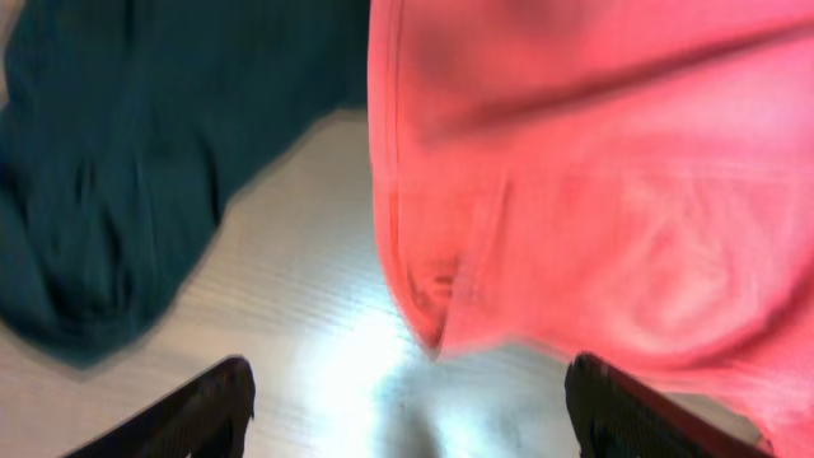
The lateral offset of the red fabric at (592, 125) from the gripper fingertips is 12 centimetres to the right.
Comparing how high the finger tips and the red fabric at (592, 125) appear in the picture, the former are lower.
